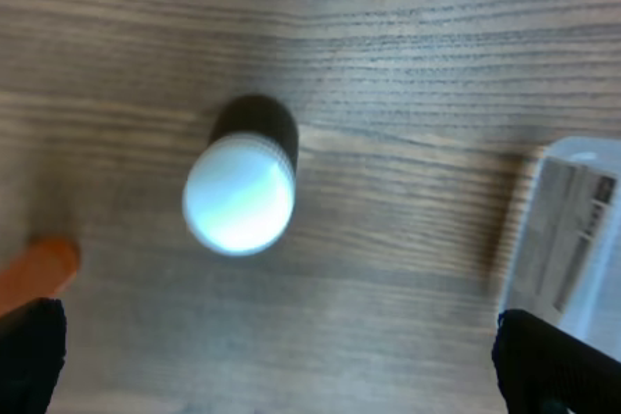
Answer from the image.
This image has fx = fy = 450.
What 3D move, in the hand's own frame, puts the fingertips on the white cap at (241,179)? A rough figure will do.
1 centimetre left, 1 centimetre up and 4 centimetres forward in the gripper frame.
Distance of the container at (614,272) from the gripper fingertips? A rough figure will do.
Something like 23 centimetres.
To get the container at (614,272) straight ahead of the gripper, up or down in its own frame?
For pointing at the container at (614,272), the required vertical shift in the gripper frame is down.
